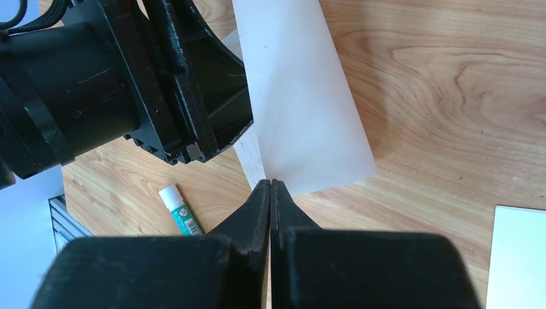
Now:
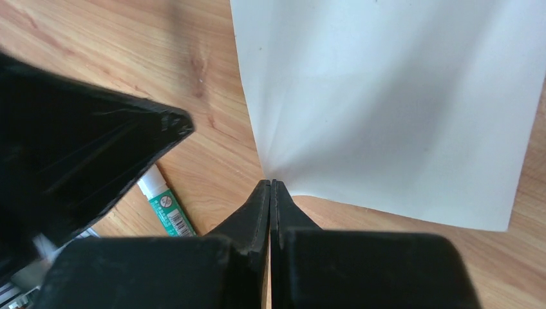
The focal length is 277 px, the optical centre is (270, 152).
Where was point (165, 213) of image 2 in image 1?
[183, 221]
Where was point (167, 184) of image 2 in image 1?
[184, 200]
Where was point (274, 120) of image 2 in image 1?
[255, 144]
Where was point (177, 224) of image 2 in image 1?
[191, 229]
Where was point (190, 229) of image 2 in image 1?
[201, 233]
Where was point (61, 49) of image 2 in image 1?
hidden
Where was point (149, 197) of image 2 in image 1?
[170, 209]
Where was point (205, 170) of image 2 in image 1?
[212, 185]
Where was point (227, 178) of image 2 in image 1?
[227, 188]
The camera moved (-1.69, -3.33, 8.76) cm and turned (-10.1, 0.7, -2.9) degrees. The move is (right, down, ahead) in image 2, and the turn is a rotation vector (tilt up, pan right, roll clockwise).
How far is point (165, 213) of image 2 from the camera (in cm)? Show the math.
Same point in image 1: (183, 221)
Lens distortion: small
Corrected for the turn = (183, 221) rotated by (10.1, -0.7, 2.9) degrees = (180, 167)
Parallax in y = 167 − 213 = -46 px
Pixels from centre = 167 − 152 = 15 px
Depth = (focal length × move down − pixels from centre × move ahead) / parallax = (277 × (-3.33) − 15 × 8.76) / (-46) = (-922.41 − 131.4) / (-46) = -1053.81 / (-46) = 22.9 cm
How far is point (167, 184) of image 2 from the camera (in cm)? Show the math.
Same point in image 1: (184, 200)
Lens distortion: small
Corrected for the turn = (184, 200) rotated by (10.1, -0.7, 2.9) degrees = (180, 146)
Parallax in y = 146 − 184 = -38 px
Pixels from centre = 146 − 152 = -6 px
Depth = (focal length × move down − pixels from centre × move ahead) / parallax = (277 × (-3.33) − (-6) × 8.76) / (-38) = (-922.41 − (-52.56)) / (-38) = -869.85 / (-38) = 22.9 cm
